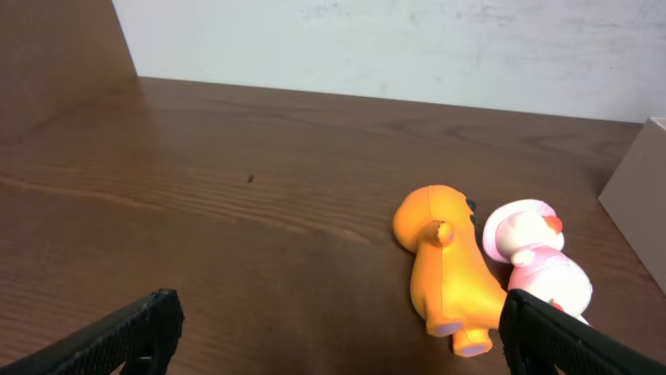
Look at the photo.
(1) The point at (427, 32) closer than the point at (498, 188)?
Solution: no
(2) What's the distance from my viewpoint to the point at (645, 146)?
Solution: It's 31.5 cm away.
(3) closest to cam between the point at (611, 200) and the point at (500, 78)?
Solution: The point at (611, 200) sits closer.
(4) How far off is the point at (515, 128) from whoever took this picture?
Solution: 51.9 cm from the camera.
